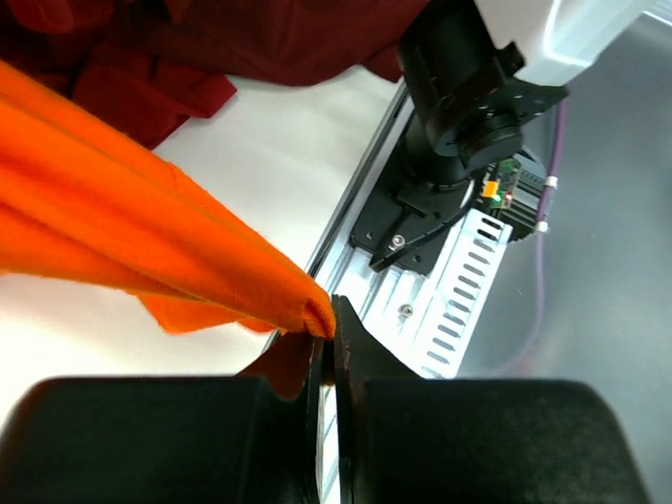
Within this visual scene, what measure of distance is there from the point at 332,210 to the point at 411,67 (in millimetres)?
131

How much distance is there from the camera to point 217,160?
33.8 cm

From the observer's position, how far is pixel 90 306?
300 mm

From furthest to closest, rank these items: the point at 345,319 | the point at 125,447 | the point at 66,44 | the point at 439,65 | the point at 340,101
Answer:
the point at 340,101 > the point at 66,44 > the point at 439,65 > the point at 345,319 > the point at 125,447

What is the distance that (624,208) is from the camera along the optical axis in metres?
0.362

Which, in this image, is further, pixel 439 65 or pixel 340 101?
pixel 340 101

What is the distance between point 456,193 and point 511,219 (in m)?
0.057

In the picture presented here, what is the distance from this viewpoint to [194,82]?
329mm

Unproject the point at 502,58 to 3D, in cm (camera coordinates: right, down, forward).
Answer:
(8.0, -9.6, 19.6)

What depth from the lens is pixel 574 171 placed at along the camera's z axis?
367 millimetres

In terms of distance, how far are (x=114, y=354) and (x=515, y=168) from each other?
0.355 m

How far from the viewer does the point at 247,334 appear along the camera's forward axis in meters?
0.306

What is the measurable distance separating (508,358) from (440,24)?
0.794 ft

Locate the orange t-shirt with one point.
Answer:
(158, 263)

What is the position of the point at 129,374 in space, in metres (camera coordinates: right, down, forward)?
(-0.152, 0.087, 0.298)

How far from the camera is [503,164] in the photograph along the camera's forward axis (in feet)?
1.171

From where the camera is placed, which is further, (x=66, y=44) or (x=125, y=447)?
(x=66, y=44)

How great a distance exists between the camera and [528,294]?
334 millimetres
